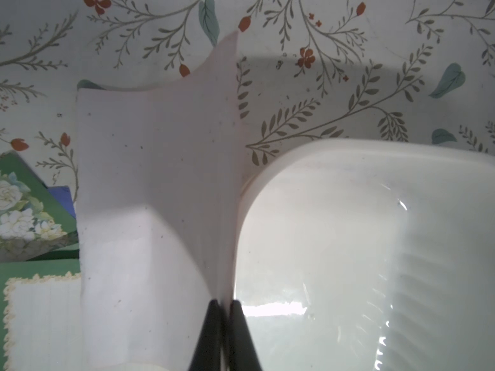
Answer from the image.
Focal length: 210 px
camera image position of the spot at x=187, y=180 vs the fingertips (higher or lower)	higher
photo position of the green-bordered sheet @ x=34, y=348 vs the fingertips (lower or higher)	lower
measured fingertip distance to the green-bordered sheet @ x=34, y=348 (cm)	13.3
